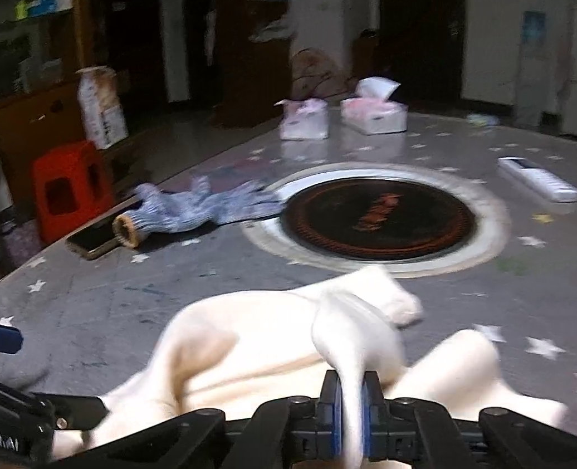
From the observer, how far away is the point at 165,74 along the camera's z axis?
472.5 centimetres

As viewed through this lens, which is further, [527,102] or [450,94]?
[450,94]

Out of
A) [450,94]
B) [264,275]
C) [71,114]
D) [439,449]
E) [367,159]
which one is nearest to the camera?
[439,449]

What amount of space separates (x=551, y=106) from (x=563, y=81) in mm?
332

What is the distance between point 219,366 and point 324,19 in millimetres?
4259

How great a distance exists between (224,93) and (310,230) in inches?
148.85

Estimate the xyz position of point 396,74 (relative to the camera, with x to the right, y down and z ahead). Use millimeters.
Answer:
(1198, -1908, 4487)

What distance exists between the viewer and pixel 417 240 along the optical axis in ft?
1.34

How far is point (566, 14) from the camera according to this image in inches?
127.40

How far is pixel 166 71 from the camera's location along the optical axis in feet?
15.46

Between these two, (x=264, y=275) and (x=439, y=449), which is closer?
(x=439, y=449)

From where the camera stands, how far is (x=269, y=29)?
3778 millimetres

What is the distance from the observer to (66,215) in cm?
179.4

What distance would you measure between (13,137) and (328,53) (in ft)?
10.37

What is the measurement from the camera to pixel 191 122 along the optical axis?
4.27m

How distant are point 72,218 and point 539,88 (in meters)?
4.46

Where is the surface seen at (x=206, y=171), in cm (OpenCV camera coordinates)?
(-13.3, -10.1, 65.1)

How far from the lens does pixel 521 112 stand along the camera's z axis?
3934mm

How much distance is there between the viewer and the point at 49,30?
6.350 feet

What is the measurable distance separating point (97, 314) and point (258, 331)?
0.16 metres

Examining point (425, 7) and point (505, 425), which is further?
point (425, 7)

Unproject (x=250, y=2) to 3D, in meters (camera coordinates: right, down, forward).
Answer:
(-0.422, -2.163, 3.417)

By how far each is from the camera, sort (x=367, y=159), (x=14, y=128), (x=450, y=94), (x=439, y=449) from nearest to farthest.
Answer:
(x=439, y=449)
(x=367, y=159)
(x=14, y=128)
(x=450, y=94)
